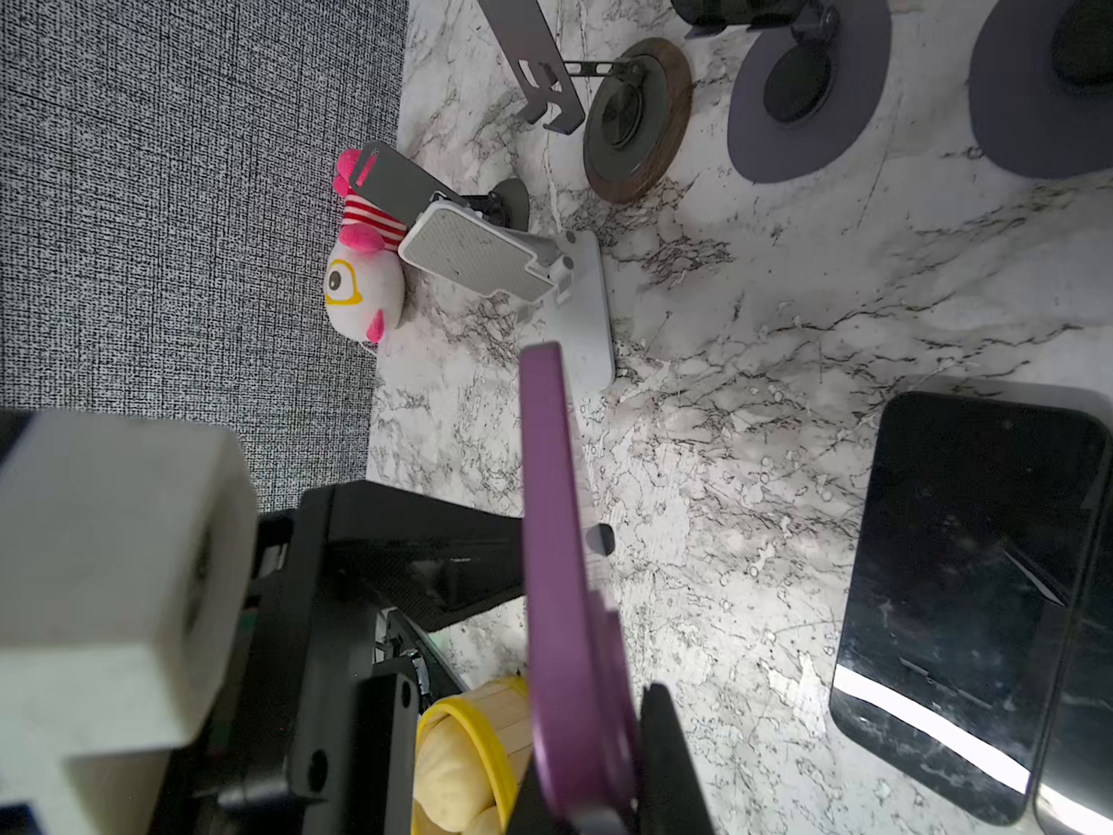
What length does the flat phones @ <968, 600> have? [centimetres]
14.6 cm
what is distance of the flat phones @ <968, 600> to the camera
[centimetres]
19.1 cm
